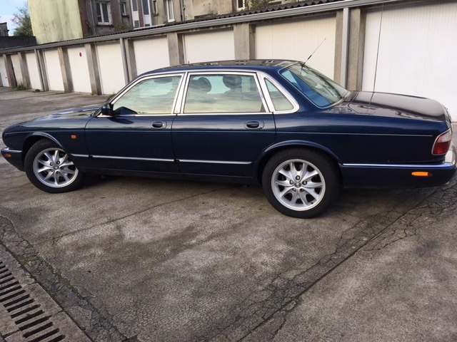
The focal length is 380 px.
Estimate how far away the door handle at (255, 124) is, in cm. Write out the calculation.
Endpoints: (245, 124), (263, 124)
Real size ≈ 15.3 cm
Apparent size = 263 − 245 = 18 px
Distance = focal length × real size / apparent size = 380 × 15.3 / 18 = 323.0 cm
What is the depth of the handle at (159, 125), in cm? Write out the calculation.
Endpoints: (151, 124), (166, 124)
Real size ≈ 13.4 cm
Apparent size = 166 − 151 = 15 px
Distance = focal length × real size / apparent size = 380 × 13.4 / 15 = 339.5 cm
